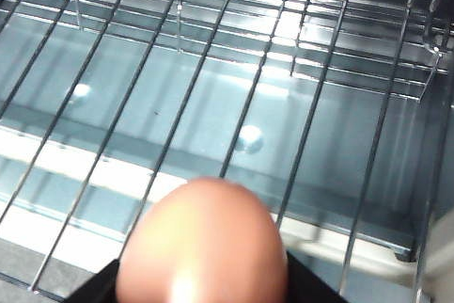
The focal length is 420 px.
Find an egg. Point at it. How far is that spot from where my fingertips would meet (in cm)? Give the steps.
Where the fingertips would meet: pixel (202, 268), depth ≈ 12.3 cm
Egg: pixel (203, 276), depth ≈ 8.9 cm
Ahead = object depth - fingertip depth = 8.9 - 12.3 = -3.4 cm
Right of the fingertips ≈ 0.0 cm
Down from the fingertips ≈ -0.7 cm
Total distance = sqrt(ahead^2 + right^2 + down^2) = sqrt((-3.4)^2 + 0.0^2 + (-0.7)^2) = 3.5 cm
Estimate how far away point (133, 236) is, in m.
0.103
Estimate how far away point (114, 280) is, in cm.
10.4
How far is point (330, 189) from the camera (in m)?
0.199
